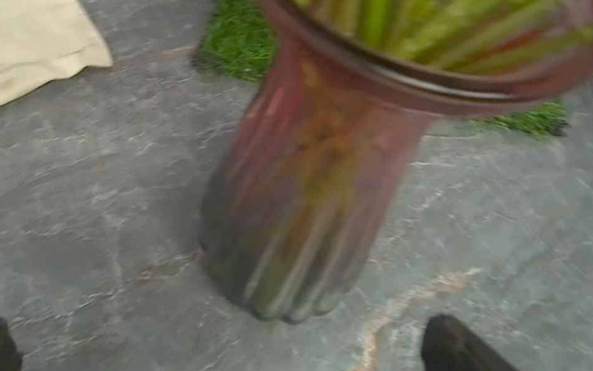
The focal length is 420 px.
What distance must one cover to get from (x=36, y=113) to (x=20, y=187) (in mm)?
62

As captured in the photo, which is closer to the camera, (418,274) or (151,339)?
(151,339)

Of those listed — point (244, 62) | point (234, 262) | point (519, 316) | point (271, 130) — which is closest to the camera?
point (271, 130)

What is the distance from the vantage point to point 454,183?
1.195 ft

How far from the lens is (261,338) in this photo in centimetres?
27.2

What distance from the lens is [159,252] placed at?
0.900 feet

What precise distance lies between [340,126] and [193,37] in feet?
0.87

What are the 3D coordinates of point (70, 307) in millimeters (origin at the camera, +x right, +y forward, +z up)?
(-137, 245, -70)

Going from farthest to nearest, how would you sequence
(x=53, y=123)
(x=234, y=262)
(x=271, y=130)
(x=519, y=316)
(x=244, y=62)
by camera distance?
(x=244, y=62) → (x=519, y=316) → (x=53, y=123) → (x=234, y=262) → (x=271, y=130)

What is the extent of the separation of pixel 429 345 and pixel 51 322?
8.81 inches

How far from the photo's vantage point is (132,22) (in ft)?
1.17

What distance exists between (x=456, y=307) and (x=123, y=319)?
214 millimetres

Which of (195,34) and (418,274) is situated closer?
(418,274)

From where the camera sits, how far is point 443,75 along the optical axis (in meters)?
0.11

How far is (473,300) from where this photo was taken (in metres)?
0.32

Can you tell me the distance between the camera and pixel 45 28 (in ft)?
1.05

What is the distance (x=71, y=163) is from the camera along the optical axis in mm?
282

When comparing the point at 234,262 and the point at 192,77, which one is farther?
the point at 192,77

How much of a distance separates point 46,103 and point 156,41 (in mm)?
111

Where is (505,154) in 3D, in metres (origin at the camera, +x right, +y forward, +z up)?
(0.168, 0.393, 0.029)

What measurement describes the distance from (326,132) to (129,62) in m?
0.25

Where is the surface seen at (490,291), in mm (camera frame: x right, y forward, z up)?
(124, 329, -62)

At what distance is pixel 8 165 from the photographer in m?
0.27
